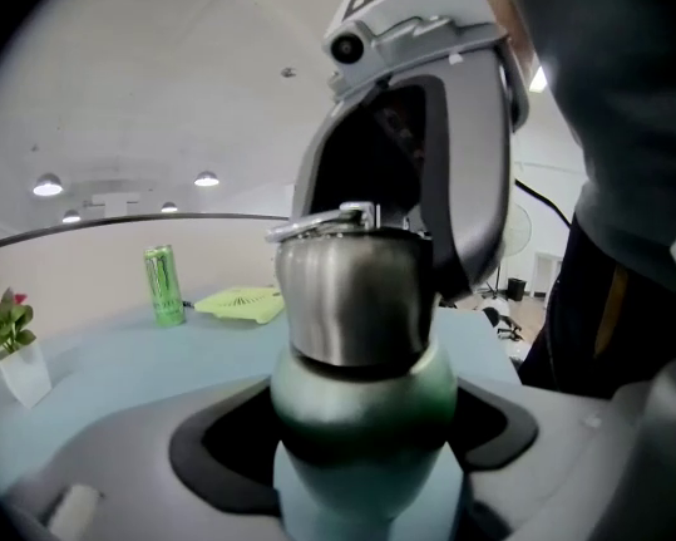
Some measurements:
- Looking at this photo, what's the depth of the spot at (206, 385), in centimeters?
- 15.8 cm
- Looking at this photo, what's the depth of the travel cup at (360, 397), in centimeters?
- 6.5 cm
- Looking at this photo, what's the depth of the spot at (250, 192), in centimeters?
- 455.2 cm
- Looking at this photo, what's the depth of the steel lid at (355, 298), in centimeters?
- 6.4 cm
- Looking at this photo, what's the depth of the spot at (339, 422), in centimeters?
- 6.4 cm
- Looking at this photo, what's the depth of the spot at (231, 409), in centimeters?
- 6.5 cm
